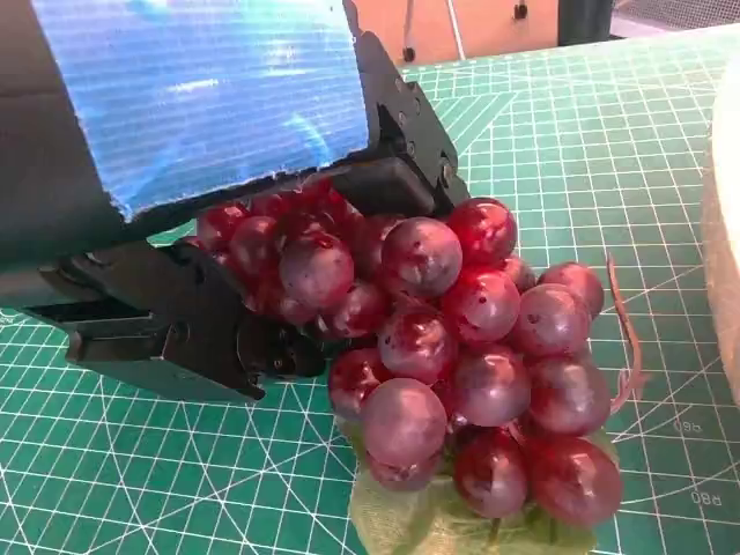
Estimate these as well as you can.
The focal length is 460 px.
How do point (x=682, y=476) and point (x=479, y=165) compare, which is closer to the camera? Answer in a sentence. It looks like point (x=682, y=476) is nearer.
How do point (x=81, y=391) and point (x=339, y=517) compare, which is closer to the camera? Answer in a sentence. It looks like point (x=339, y=517) is nearer.
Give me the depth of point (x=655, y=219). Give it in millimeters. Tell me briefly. Close to 171 mm.
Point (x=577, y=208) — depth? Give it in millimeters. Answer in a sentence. Its depth is about 181 mm.
